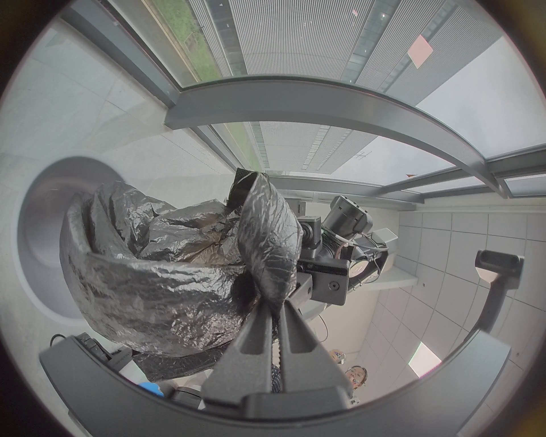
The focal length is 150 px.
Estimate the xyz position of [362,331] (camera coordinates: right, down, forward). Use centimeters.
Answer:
(228.7, 287.9, 285.5)

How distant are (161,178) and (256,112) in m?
0.439

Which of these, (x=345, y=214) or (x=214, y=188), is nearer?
(x=345, y=214)

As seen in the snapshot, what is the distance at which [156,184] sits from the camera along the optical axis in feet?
1.526

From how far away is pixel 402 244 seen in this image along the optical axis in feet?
7.553

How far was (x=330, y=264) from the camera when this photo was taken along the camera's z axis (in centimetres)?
14.5

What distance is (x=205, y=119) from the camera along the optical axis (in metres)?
0.448

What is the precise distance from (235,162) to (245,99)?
2.872 feet

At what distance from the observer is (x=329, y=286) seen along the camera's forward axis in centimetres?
14.5

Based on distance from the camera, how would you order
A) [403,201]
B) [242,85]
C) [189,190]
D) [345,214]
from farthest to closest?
[403,201] → [189,190] → [242,85] → [345,214]

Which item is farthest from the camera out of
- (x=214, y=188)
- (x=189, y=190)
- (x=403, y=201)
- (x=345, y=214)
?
(x=403, y=201)

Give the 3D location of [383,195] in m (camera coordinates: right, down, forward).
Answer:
(1.615, -0.349, 1.836)

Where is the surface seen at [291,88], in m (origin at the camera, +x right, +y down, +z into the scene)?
(0.066, -0.455, 0.409)

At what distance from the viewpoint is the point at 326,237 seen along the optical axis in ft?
0.692

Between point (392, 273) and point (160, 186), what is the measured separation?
10.822 feet

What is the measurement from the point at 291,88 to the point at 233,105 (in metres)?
0.209

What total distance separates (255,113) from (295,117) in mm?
135

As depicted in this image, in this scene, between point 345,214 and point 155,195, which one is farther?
point 155,195

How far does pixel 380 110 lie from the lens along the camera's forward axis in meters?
0.398

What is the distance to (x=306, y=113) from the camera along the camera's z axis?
414 mm

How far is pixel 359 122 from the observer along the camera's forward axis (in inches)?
16.25

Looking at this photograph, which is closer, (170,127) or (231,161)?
(170,127)

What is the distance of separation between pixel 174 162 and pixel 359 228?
0.712 meters
